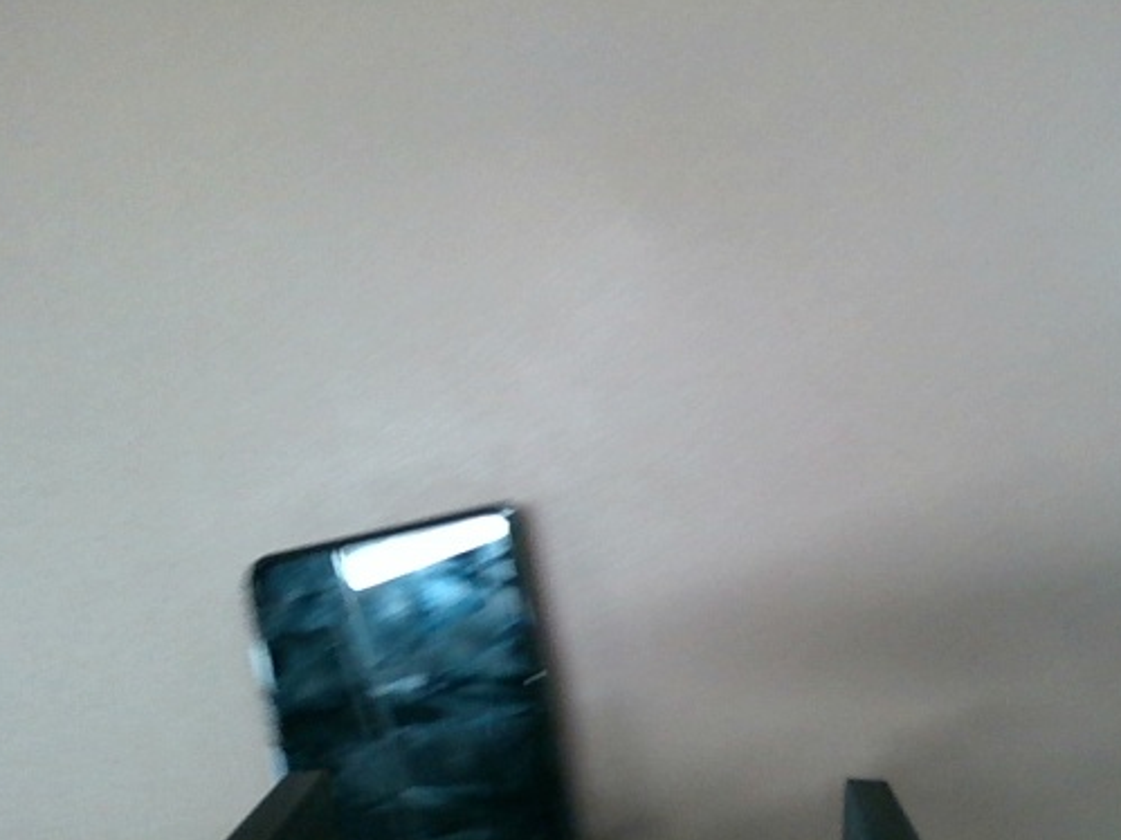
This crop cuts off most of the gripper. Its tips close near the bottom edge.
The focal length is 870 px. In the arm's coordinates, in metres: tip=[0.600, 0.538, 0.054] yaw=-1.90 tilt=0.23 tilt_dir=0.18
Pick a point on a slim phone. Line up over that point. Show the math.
Slim phone: pixel (405, 672)
Where the gripper would land: (632, 739)
Offset right in the image ≈ -0.056 m
Offset up in the image ≈ 0.018 m
Image right, in the arm's axes = (cos(yaw), sin(yaw)) = (cos(-1.90), sin(-1.90)) = (-0.323, -0.946)
Image up, in the arm's axes = (-sin(yaw), cos(yaw)) = (0.946, -0.323)
Move = offset right * image right + offset up * image up = -0.056 * (-0.323, -0.946) + 0.018 * (0.946, -0.323) = (0.035, 0.047) m
Target = tip + move = (0.600, 0.538) + (0.035, 0.047) = (0.635, 0.585) m
Length of the move = sqrt(0.035^2 + 0.047^2) = 0.059 m
Already lined up (within 0.02 m)? 0.059 >= 0.02, so no
